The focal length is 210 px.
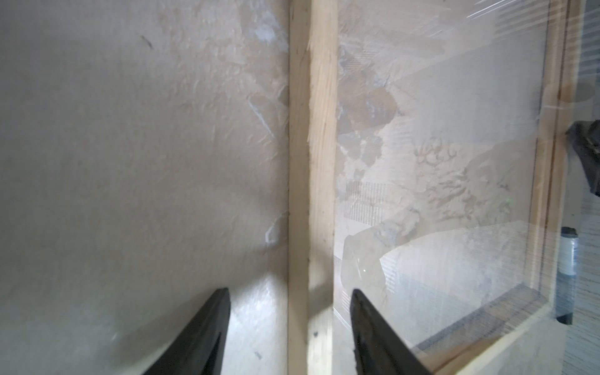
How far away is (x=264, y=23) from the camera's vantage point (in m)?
0.097

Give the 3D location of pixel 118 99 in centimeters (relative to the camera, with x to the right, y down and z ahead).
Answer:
(-6.2, -2.8, 7.6)

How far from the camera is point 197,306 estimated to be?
0.305 ft

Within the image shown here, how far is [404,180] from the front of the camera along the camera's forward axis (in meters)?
0.146

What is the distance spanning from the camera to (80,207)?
0.074 m

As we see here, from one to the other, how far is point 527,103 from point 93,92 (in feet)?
1.177

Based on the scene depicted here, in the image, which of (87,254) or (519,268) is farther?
(519,268)

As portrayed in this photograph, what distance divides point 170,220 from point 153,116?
39 mm

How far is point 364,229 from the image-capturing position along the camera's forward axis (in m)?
0.133

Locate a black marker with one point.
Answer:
(568, 259)

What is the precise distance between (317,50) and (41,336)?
0.461 ft

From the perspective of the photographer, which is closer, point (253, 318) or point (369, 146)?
point (253, 318)

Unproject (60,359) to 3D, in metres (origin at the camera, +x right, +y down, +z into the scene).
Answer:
(-0.081, 0.059, 0.074)

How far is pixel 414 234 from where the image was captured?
15.5 centimetres

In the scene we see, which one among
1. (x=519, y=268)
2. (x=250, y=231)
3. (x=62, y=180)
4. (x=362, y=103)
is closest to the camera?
(x=62, y=180)

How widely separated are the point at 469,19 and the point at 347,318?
0.231 meters

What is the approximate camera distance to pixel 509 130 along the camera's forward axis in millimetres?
208

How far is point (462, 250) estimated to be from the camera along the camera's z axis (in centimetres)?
18.6
